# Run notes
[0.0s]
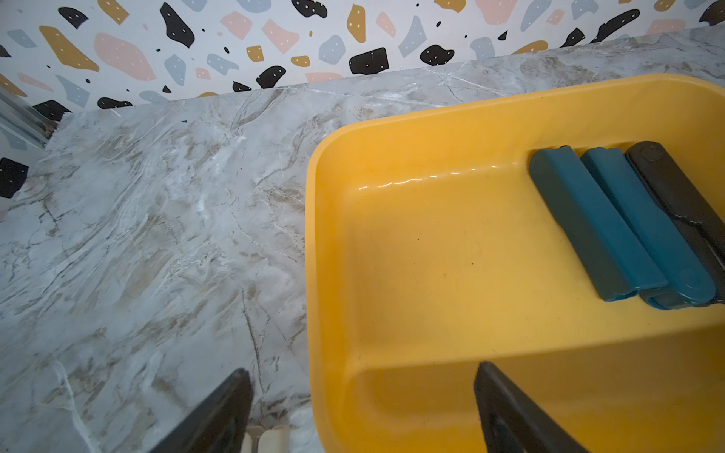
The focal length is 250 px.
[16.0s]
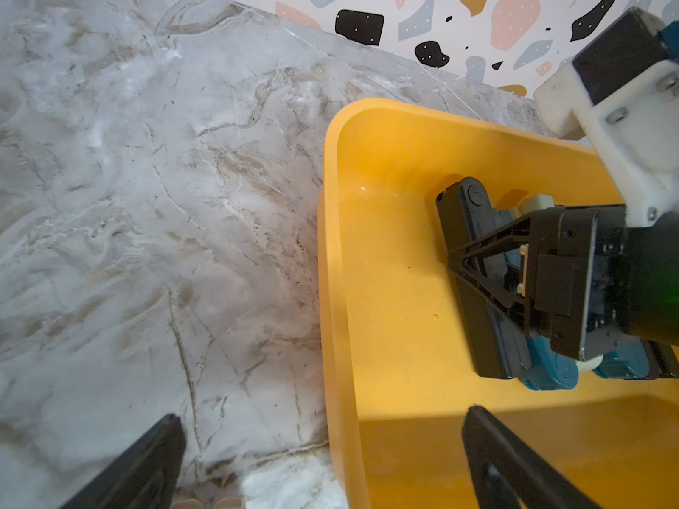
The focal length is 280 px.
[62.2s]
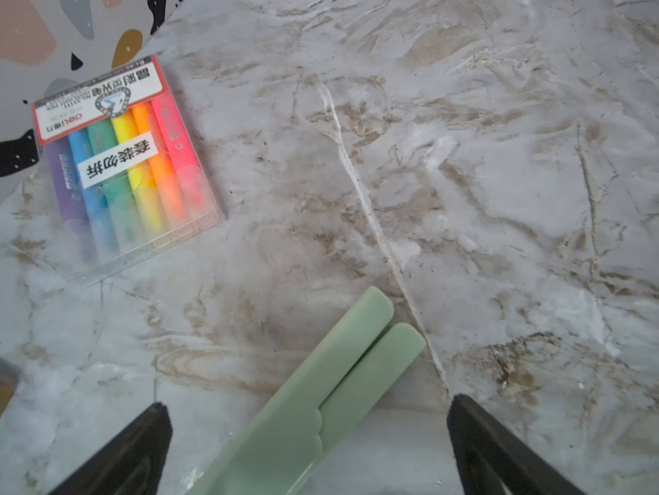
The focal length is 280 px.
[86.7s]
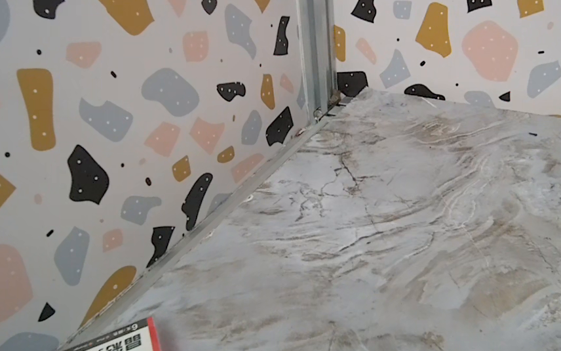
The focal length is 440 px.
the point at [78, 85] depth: 32.8 cm
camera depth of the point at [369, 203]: 35.9 cm
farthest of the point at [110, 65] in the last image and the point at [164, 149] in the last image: The point at [164, 149] in the last image
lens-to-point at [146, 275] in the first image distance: 26.2 cm
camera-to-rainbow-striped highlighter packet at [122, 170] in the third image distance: 16.8 cm
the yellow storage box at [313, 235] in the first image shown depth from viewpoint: 18.1 cm
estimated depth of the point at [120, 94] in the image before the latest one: 18.5 cm
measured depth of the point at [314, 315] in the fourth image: 27.2 cm
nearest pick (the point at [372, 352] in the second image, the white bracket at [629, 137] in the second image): The white bracket at [629, 137] in the second image
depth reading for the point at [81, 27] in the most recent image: 32.4 cm
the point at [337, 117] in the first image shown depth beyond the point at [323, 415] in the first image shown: 19.6 cm
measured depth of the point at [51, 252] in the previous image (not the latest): 16.5 cm
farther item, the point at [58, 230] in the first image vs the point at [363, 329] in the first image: The point at [58, 230] in the first image
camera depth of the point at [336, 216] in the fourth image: 35.0 cm
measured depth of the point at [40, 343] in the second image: 14.0 cm
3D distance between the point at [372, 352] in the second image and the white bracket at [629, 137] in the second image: 16.2 cm
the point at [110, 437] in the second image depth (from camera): 13.6 cm
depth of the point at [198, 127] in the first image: 35.0 cm
